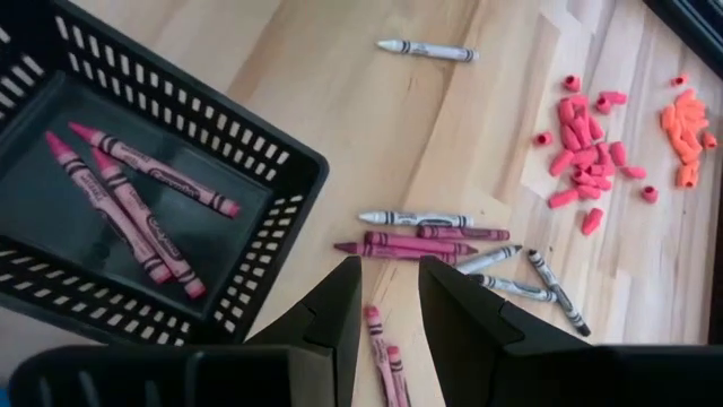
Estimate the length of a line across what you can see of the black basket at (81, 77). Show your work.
Real size: about 11.1 cm
Edges: (46, 320), (174, 68)
Size in pixels = sqrt((174 - 46)^2 + (320 - 68)^2) = 283 px
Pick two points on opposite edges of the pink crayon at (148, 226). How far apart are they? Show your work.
Real size: about 9.2 cm
Edges: (94, 150), (199, 296)
Size in pixels = sqrt((199 - 94)^2 + (296 - 150)^2) = 180 px
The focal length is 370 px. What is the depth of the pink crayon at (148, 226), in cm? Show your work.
Distance = focal length * real size / size in pixels = 370 * 9.2 / 180 = 18.9 cm
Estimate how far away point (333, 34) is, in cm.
25.8
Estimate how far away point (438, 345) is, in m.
0.089
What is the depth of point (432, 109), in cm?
28.3
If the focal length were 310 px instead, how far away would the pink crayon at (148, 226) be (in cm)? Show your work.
Distance = focal length * real size / size in pixels = 310 * 9.2 / 180 = 15.8 cm
